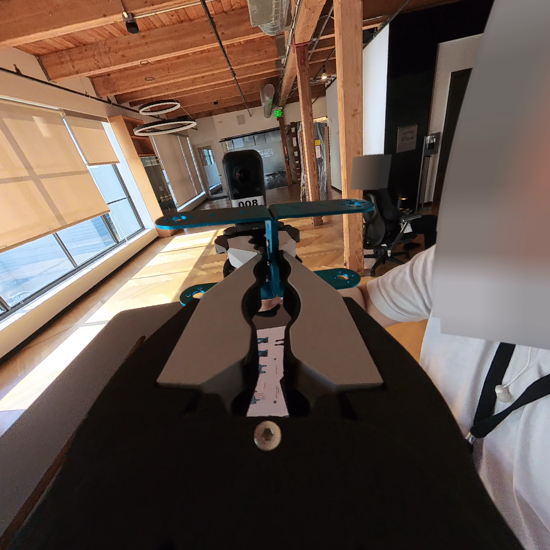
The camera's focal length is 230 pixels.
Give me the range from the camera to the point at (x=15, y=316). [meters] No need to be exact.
Roughly 2.83 meters.
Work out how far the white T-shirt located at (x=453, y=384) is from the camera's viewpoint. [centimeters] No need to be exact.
Roughly 36 centimeters.
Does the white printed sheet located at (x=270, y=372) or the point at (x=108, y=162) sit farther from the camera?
The point at (x=108, y=162).
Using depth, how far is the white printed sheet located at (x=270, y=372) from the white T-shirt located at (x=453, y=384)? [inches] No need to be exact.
Roughly 12 inches.
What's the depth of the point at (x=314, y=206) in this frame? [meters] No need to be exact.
Roughly 0.14 meters.
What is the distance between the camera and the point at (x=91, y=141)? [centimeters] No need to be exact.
Roughly 454 centimeters.
